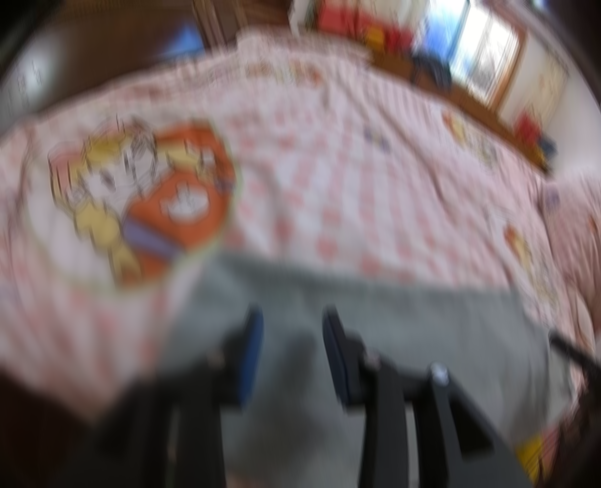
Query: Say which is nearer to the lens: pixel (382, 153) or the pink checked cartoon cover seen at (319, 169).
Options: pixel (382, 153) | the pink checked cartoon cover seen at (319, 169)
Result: the pink checked cartoon cover seen at (319, 169)
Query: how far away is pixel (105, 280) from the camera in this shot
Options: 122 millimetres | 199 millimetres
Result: 122 millimetres
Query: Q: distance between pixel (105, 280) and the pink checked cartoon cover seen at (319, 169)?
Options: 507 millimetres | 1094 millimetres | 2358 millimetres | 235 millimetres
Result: 235 millimetres
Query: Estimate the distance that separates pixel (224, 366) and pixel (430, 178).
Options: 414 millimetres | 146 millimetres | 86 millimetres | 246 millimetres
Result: 414 millimetres
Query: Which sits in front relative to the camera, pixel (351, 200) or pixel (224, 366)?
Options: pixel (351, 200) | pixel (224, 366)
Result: pixel (224, 366)
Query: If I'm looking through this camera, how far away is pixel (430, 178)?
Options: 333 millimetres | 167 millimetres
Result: 333 millimetres
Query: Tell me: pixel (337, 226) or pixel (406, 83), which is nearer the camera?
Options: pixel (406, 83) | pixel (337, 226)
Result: pixel (337, 226)
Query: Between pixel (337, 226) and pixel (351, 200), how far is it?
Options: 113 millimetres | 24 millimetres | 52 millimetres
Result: 52 millimetres
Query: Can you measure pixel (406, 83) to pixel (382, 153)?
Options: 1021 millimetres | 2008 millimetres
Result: 2008 millimetres
